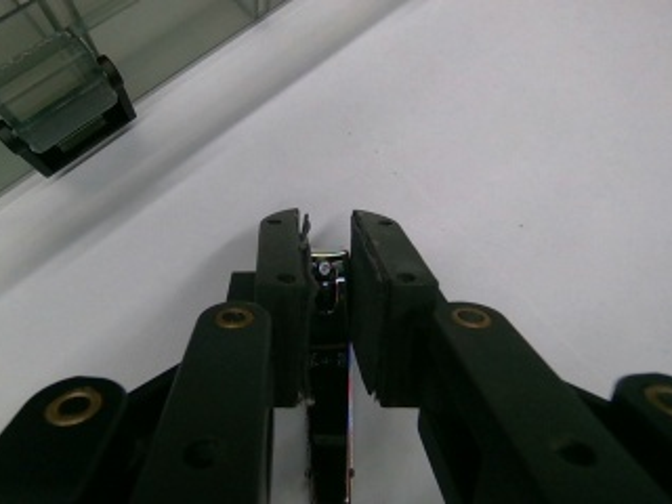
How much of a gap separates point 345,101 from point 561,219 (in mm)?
66

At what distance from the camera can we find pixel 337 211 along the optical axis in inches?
4.61

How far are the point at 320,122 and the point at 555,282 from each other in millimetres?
74

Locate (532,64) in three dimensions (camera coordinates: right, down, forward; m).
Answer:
(0.057, -0.055, 0.138)

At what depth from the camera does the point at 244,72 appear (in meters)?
0.124

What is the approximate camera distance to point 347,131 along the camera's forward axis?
124 millimetres

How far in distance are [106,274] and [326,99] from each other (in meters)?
0.073

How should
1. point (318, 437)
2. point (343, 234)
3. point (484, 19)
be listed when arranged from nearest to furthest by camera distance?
point (318, 437) → point (343, 234) → point (484, 19)

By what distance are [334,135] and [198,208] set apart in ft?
0.135

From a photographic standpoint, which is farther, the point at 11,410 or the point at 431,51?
the point at 431,51

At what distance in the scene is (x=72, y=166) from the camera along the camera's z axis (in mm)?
110

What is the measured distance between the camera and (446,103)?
0.428ft

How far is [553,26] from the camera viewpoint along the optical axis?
0.468 feet

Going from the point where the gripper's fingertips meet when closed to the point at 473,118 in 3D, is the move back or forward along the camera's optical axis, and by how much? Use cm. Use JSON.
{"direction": "forward", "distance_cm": 1.8}

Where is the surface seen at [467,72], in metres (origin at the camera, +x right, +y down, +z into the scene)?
(0.037, -0.052, 0.134)

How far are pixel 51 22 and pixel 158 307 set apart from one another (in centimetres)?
6.2

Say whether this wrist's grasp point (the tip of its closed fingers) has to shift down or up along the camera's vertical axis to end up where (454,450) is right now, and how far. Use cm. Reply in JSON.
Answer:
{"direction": "down", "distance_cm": 2.4}

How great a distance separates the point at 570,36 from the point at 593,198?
0.171 feet

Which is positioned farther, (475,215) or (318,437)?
(475,215)

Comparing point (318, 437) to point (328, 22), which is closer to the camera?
point (318, 437)

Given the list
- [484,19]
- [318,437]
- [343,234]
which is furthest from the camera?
[484,19]

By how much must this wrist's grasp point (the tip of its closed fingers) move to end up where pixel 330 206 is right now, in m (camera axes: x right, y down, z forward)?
(-0.002, -0.014, 0.005)

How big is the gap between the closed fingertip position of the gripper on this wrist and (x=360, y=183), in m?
0.022

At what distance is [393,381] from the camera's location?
70mm

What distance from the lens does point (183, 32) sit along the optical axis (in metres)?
0.109

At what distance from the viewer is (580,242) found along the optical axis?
12.5 cm

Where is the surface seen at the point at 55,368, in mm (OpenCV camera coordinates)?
(-64, 26, 98)
